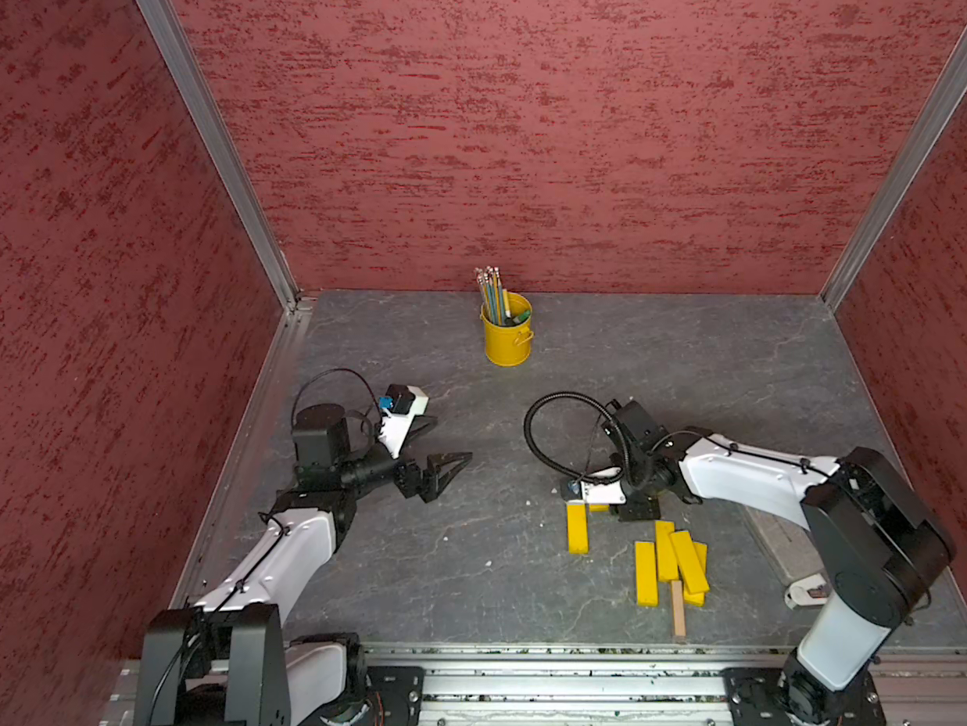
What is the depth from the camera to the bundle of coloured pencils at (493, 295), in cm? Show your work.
Edges: (487, 265), (499, 325)
Actual size ≈ 11.4 cm
Size in the image = √((499 − 487)² + (325 − 265)²) = 61 px
Focal length ≈ 570 px
Depth = focal length × actual size / size in the image = 570 × 11.4 / 61 = 106.5 cm
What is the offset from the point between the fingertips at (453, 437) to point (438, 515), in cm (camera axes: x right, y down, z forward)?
-3.7, 14.1, 8.6
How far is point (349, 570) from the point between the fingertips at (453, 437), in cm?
26.9
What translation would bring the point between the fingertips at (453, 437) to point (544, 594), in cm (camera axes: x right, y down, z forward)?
13.4, 23.5, 1.0
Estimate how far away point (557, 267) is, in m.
1.215
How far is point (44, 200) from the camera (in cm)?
64.7
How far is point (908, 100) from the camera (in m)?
0.936
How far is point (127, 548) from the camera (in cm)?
78.8
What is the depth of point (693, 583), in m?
0.831
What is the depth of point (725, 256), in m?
1.184
